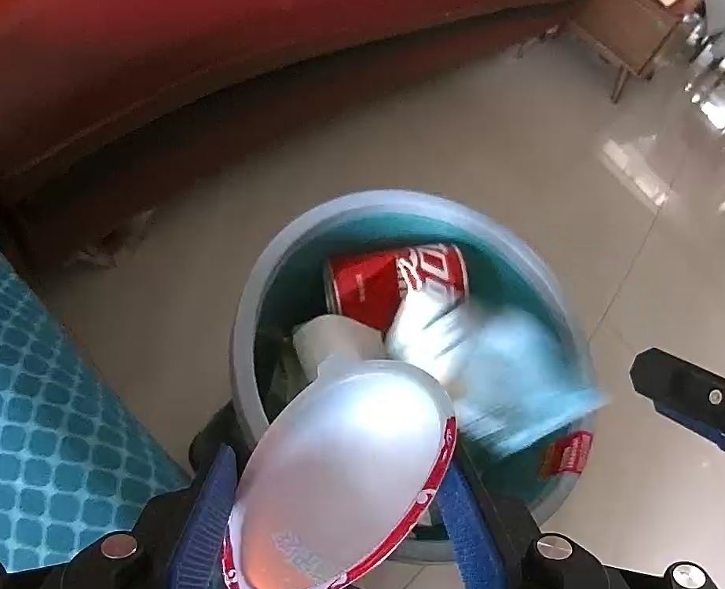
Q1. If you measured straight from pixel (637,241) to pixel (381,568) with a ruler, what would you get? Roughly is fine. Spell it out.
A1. forty-one inches

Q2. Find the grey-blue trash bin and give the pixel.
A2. (261,313)

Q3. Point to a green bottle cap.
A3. not in the image

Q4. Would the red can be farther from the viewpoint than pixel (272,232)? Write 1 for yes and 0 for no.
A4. 0

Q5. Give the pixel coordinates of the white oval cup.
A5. (346,454)

